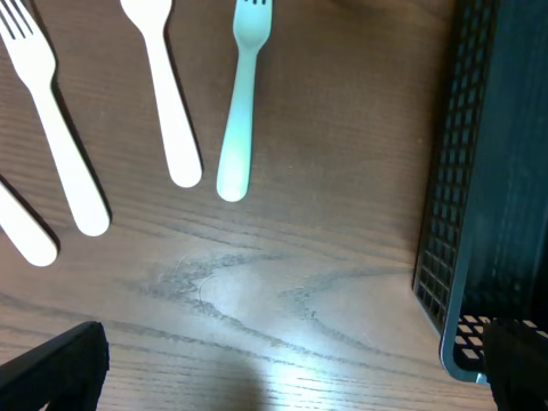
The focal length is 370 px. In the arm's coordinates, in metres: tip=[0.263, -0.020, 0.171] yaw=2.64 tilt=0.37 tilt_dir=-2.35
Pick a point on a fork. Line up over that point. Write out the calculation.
Fork: at (25, 41)
Spot straight below the gripper: (279, 227)
Offset right in the image ≈ -0.168 m
Offset up in the image ≈ 0.126 m
Image right, in the arm's axes = (cos(yaw), sin(yaw)) = (cos(2.64), sin(2.64)) = (-0.877, 0.481)
Image up, in the arm's axes = (-sin(yaw), cos(yaw)) = (-0.481, -0.877)
Move = offset right * image right + offset up * image up = -0.168 * (-0.877, 0.481) + 0.126 * (-0.481, -0.877) = (0.087, -0.191) m
New position = tip + move = (0.263, -0.020) + (0.087, -0.191) = (0.350, -0.211) m
Length of the move = sqrt(0.087^2 + (-0.191)^2) = 0.210 m
Lined up to begin with (within 0.02 m)? 0.210 >= 0.02, so no
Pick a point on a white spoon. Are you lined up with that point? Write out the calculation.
White spoon: at (27, 235)
Spot straight below the gripper: (279, 227)
Offset right in the image ≈ -0.177 m
Offset up in the image ≈ -0.005 m
Image right, in the arm's axes = (cos(yaw), sin(yaw)) = (cos(2.64), sin(2.64)) = (-0.877, 0.481)
Image up, in the arm's axes = (-sin(yaw), cos(yaw)) = (-0.481, -0.877)
Move = offset right * image right + offset up * image up = -0.177 * (-0.877, 0.481) + (-0.005) * (-0.481, -0.877) = (0.158, -0.081) m
New position = tip + move = (0.263, -0.020) + (0.158, -0.081) = (0.421, -0.101) m
Length of the move = sqrt(0.158^2 + (-0.081)^2) = 0.178 m
Lined up (within 0.02 m)? 0.178 >= 0.02, so no
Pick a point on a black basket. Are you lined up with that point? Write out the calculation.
Black basket: at (544, 255)
Spot straight below the gripper: (279, 227)
Offset right in the image ≈ 0.209 m
Offset up in the image ≈ -0.023 m
Image right, in the arm's axes = (cos(yaw), sin(yaw)) = (cos(2.64), sin(2.64)) = (-0.877, 0.481)
Image up, in the arm's axes = (-sin(yaw), cos(yaw)) = (-0.481, -0.877)
Move = offset right * image right + offset up * image up = 0.209 * (-0.877, 0.481) + (-0.023) * (-0.481, -0.877) = (-0.172, 0.121) m
New position = tip + move = (0.263, -0.020) + (-0.172, 0.121) = (0.091, 0.101) m
Length of the move = sqrt((-0.172)^2 + 0.121^2) = 0.210 m
Lined up (within 0.02 m)? 0.210 >= 0.02, so no
